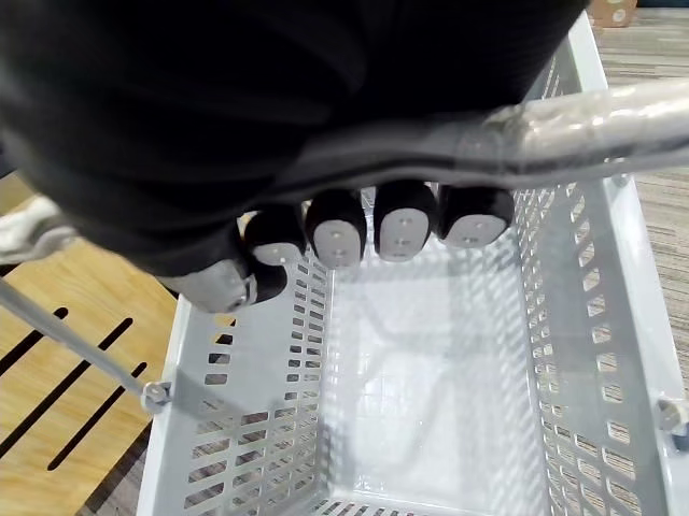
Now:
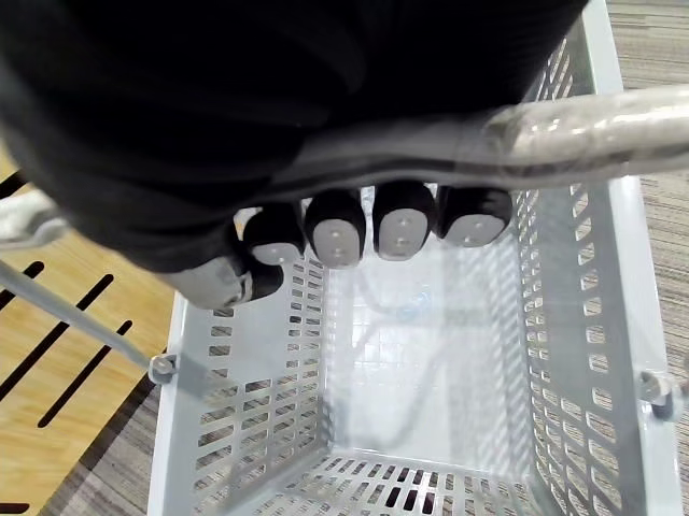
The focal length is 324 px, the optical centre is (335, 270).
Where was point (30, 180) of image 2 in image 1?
on the gripper
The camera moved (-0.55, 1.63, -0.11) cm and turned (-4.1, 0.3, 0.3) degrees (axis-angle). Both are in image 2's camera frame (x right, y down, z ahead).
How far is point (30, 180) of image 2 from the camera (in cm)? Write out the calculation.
Same point in image 1: it moves with the camera, so can't triangulate
Depth ≈ 6.0 cm
